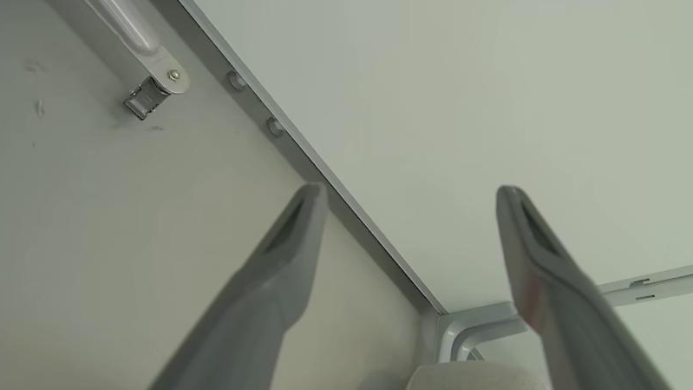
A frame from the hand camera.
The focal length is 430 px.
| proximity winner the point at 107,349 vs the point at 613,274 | The point at 107,349 |
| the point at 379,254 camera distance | 946 mm |
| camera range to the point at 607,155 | 592 mm |
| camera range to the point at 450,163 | 677 mm |
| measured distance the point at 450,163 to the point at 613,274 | 396 mm |
